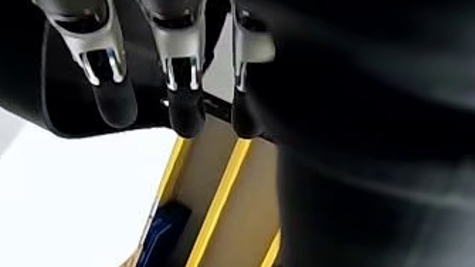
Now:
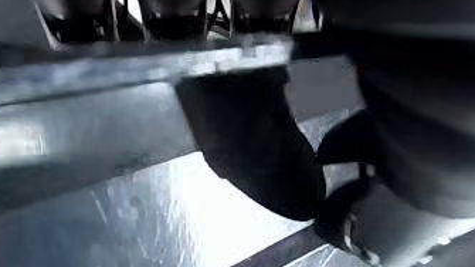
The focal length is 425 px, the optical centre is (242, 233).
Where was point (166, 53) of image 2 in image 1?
moved
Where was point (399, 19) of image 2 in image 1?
on the gripper
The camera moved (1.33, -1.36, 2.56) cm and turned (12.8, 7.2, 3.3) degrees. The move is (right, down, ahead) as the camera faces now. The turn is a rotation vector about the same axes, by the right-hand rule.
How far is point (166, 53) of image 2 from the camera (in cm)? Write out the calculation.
Match in image 1: it moved, so can't triangulate
Depth by eye ~ 7.4 cm
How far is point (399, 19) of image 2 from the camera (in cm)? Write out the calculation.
Match in image 1: it moves with the camera, so can't triangulate
Depth by eye ~ 4.9 cm
